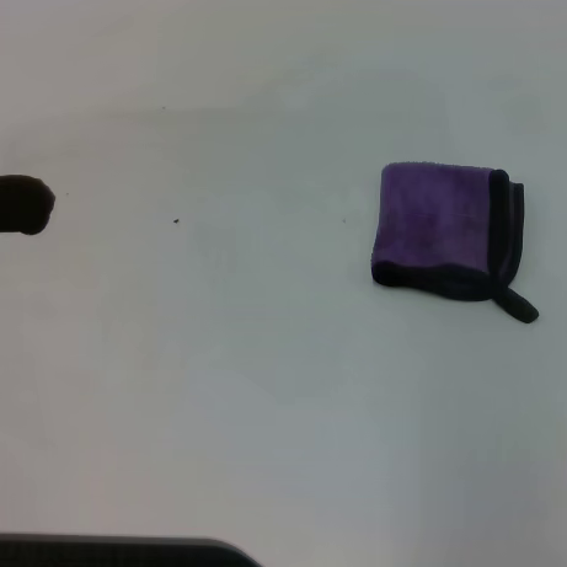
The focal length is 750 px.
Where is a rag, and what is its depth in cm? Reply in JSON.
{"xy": [436, 223], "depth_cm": 57.0}
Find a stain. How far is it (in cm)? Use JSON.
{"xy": [23, 206], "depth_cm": 59.9}
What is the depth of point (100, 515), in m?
0.468
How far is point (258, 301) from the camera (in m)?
0.553
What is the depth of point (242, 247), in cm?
57.9
